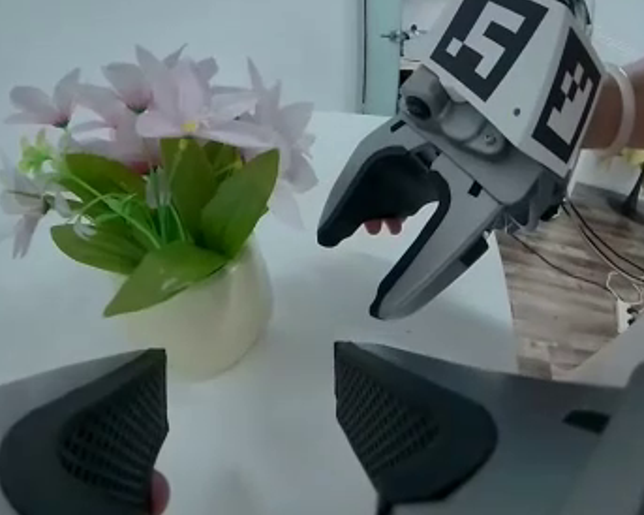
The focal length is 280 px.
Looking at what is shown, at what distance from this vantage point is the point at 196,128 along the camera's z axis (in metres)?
0.10

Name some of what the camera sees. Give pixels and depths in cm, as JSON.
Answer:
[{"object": "cream pot", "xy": [201, 309], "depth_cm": 15.6}]

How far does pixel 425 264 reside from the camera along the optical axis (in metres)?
0.14

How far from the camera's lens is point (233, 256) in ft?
0.48

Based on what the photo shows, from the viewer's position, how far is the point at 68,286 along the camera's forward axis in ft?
0.74

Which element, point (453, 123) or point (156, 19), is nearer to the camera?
point (453, 123)

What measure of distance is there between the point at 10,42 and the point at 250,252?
0.46 m

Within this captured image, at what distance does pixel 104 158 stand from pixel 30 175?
4.9 centimetres

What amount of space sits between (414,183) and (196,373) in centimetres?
21.2

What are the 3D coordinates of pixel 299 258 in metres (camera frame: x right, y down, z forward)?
(-0.022, 0.001, 0.292)

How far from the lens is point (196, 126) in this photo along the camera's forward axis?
97mm

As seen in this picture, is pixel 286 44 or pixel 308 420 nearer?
pixel 308 420

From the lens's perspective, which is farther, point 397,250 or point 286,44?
point 286,44

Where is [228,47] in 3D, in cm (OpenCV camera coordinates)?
(-23.1, -57.2, 61.0)

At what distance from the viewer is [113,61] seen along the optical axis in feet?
1.09

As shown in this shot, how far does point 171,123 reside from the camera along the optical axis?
0.09 m

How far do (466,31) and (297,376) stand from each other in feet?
0.77

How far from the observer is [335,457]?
16.3cm
